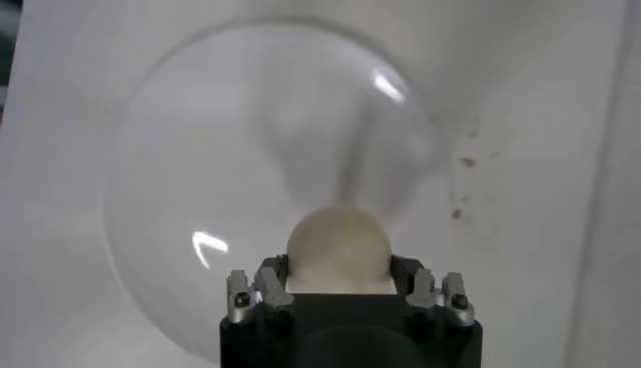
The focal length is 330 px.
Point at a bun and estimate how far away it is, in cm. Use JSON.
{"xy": [339, 247], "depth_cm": 22.5}
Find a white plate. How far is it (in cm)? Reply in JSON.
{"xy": [201, 179], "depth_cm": 31.3}
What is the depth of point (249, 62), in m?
0.31
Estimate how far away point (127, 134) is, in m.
0.29
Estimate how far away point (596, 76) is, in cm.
35.7
